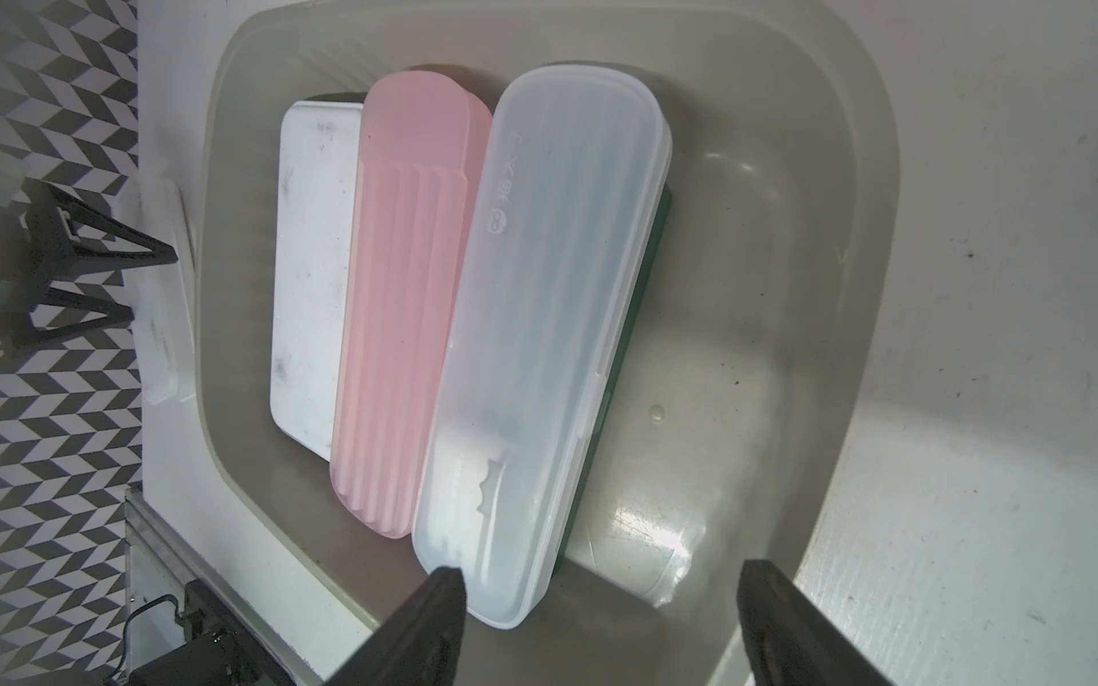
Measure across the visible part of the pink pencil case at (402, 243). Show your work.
Actual span ≈ 21.5 cm
Edges: (351, 512), (435, 72)
Span in the image = √((435 - 351)² + (512 - 72)²) = 448 px
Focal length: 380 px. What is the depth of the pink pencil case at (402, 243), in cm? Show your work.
Depth = focal length · actual span / span in the image = 380 · 21.5 / 448 = 18.2 cm
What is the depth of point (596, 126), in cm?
14.0
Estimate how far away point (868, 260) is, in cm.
9.1
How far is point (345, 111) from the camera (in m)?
0.207
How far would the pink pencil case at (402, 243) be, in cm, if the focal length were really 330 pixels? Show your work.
Depth = focal length · actual span / span in the image = 330 · 21.5 / 448 = 15.8 cm
